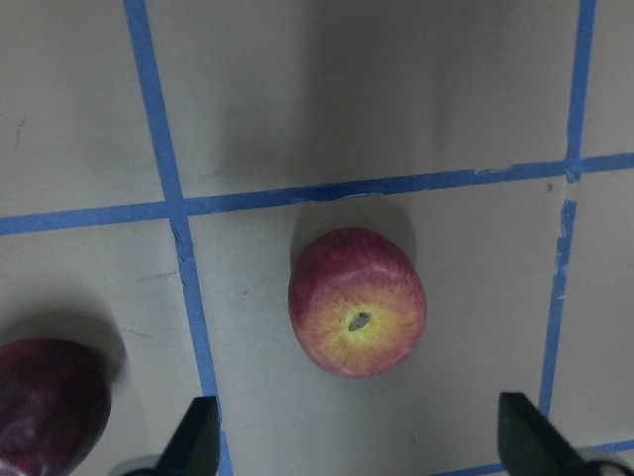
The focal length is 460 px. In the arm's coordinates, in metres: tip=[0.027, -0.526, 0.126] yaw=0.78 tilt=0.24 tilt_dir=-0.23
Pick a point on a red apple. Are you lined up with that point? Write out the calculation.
Red apple: pixel (358, 307)
Where the gripper would land: (328, 316)
Offset right in the image ≈ 0.016 m
Offset up in the image ≈ 0.003 m
Image right, in the arm's axes = (cos(yaw), sin(yaw)) = (cos(0.78), sin(0.78)) = (0.711, 0.703)
Image up, in the arm's axes = (-sin(yaw), cos(yaw)) = (-0.703, 0.711)
Move = offset right × image right + offset up × image up = 0.016 × (0.711, 0.703) + 0.003 × (-0.703, 0.711) = (0.009, 0.013) m
Goal = tip + move = (0.027, -0.526) + (0.009, 0.013) = (0.036, -0.513) m
Distance to move = √(0.009² + 0.013²) = 0.016 m
Lined up (within 0.02 m)? 0.016 < 0.02, so yes
